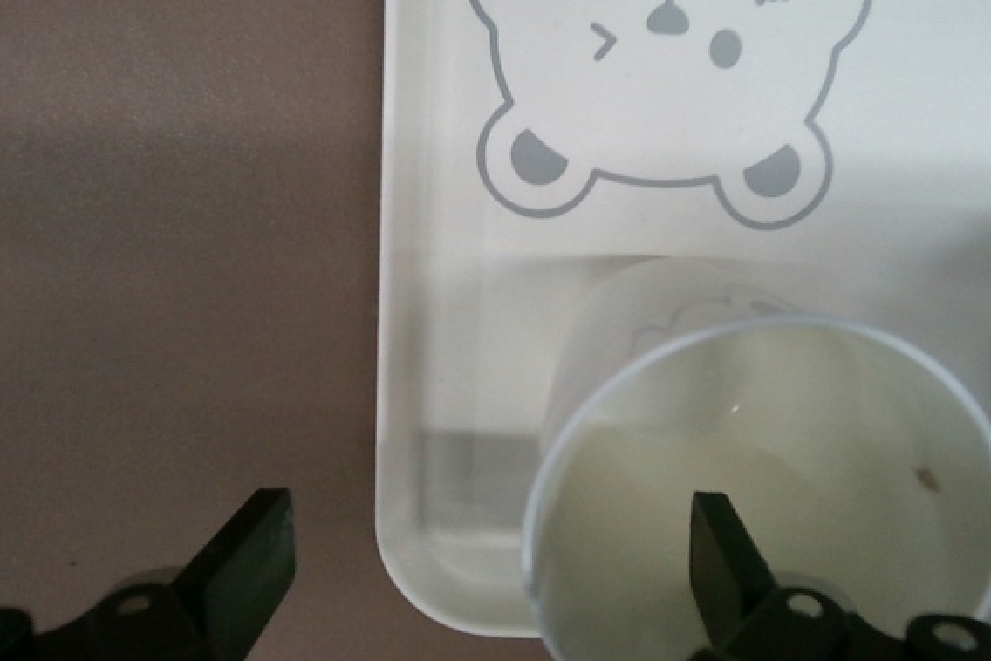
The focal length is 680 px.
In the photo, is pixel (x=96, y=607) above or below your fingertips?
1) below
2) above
1)
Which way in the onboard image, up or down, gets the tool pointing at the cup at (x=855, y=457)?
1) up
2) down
1)
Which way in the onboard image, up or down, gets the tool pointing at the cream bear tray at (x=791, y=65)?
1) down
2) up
2)
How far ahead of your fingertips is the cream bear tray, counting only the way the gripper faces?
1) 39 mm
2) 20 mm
2)
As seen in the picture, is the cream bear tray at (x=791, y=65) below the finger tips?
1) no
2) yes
1)
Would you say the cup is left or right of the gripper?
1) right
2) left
1)
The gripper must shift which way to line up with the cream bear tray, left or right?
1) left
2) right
2)
